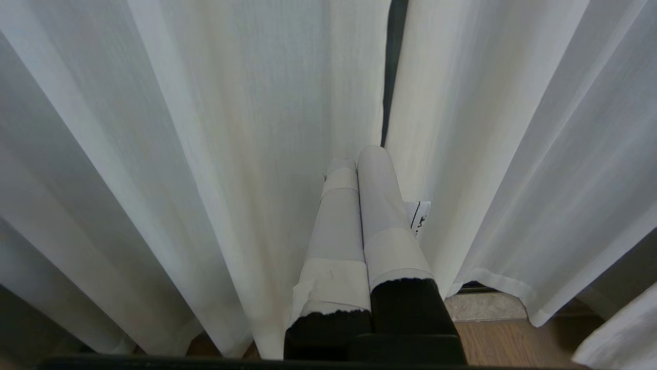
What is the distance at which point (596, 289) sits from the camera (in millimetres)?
828

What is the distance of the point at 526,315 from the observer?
877 millimetres

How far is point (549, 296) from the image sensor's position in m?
0.802

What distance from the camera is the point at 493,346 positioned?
2.735 feet

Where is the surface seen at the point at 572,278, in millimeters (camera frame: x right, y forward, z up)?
(544, 735, -208)

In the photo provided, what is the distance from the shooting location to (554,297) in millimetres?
789

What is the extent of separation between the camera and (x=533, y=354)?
819mm

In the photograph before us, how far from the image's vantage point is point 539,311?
32.89 inches

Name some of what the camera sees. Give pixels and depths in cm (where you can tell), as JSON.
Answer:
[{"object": "similar dark slit", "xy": [392, 66]}, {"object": "wooden floor", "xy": [497, 342], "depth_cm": 83.9}, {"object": "small printed tag", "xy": [418, 216]}]

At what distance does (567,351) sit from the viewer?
2.694 ft
